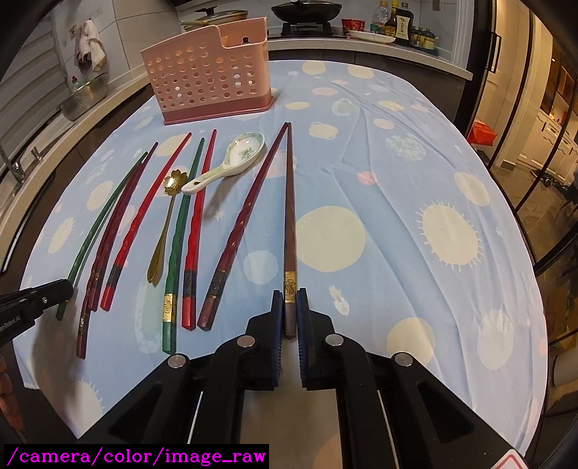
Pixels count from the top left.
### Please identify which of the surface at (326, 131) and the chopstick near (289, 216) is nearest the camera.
The chopstick near (289, 216).

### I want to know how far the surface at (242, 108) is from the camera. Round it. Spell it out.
Twenty-eight centimetres.

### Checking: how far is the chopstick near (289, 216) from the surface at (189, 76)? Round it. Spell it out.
Twenty-six centimetres.

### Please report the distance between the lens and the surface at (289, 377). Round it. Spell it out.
Eleven centimetres.

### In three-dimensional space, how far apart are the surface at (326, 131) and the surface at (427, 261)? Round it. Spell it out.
Eighteen centimetres.

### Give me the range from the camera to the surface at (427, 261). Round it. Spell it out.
Fourteen centimetres.

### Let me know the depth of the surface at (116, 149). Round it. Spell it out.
Twenty-eight centimetres.

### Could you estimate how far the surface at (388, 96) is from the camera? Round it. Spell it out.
Thirty-two centimetres.

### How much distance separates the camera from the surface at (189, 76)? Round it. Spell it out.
Twenty-three centimetres.

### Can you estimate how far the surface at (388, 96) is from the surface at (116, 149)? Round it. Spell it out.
Fifty centimetres.

